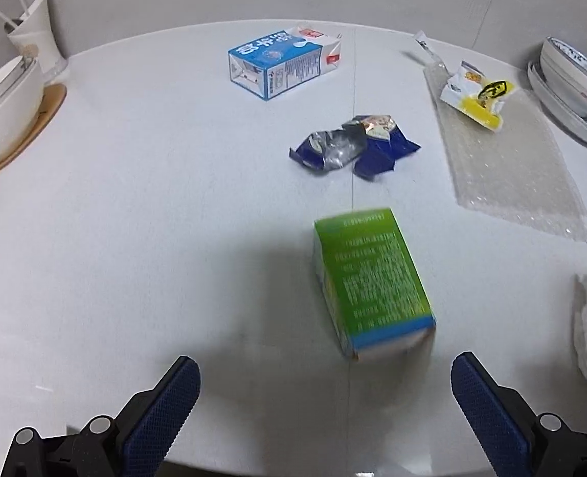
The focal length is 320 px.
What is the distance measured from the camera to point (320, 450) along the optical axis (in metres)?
0.157

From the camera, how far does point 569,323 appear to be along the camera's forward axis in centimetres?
18.4

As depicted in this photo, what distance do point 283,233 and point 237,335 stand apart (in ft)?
0.256

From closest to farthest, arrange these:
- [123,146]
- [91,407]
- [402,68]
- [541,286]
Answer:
1. [91,407]
2. [541,286]
3. [123,146]
4. [402,68]

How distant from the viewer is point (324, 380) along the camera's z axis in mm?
178

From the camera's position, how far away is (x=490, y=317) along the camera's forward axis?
7.55 inches

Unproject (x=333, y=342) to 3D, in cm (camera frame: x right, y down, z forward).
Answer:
(2.4, 6.5, 18.9)

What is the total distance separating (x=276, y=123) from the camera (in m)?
0.283

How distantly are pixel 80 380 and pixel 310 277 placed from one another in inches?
7.45

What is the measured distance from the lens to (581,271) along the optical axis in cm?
20.7

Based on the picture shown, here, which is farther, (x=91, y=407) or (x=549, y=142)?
(x=549, y=142)

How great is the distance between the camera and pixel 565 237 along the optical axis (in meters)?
0.224

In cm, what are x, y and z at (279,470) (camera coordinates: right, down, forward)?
(-1.2, 13.7, 15.1)

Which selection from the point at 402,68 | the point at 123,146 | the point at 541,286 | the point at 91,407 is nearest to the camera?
the point at 91,407

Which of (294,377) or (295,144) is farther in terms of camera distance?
(295,144)

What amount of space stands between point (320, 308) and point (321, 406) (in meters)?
0.063

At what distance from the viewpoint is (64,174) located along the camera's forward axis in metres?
0.270

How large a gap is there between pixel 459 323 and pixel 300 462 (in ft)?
0.464

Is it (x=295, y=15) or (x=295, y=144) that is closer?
(x=295, y=144)

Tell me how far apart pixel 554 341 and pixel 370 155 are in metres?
0.211

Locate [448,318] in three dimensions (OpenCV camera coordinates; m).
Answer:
(0.106, 0.054, 0.193)

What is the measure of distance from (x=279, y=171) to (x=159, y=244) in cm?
11.1

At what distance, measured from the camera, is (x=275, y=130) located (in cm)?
27.8
